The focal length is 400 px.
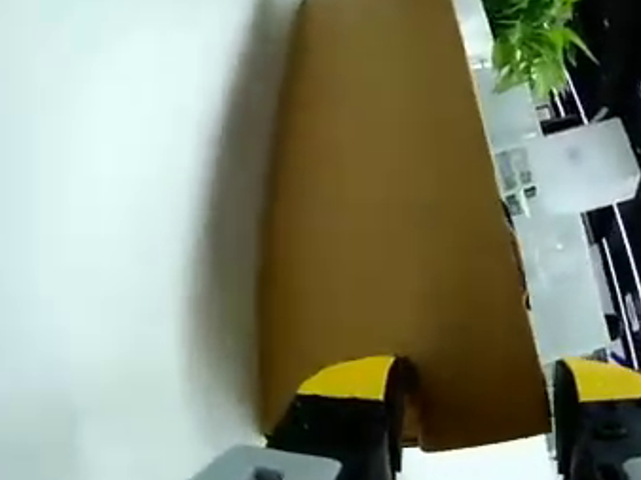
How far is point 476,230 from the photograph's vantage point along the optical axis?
4.86 inches

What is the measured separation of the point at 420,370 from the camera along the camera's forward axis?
120 mm

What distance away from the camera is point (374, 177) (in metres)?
0.157

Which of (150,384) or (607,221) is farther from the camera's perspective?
(607,221)

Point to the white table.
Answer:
(55, 194)

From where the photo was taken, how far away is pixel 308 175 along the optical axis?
0.183 meters

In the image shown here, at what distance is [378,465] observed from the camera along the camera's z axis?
0.074 m

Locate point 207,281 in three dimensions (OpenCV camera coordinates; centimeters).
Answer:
(-4.6, 1.7, 15.7)

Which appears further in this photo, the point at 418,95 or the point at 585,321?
the point at 585,321

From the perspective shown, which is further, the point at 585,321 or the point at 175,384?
the point at 585,321

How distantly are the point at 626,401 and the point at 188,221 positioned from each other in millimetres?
155

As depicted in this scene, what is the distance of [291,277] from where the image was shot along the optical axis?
168 mm

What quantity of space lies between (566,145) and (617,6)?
226.0cm

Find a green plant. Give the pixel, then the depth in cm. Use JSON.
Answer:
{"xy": [530, 4], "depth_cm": 56.9}

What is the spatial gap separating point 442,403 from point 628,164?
591.3 centimetres

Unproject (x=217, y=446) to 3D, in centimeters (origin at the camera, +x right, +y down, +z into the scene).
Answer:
(-4.5, 7.7, 13.4)

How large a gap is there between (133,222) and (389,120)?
112 mm

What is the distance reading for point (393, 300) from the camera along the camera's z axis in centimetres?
13.4

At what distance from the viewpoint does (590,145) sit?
177.38 inches

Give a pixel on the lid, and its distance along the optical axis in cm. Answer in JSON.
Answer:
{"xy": [378, 194], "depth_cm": 15.3}
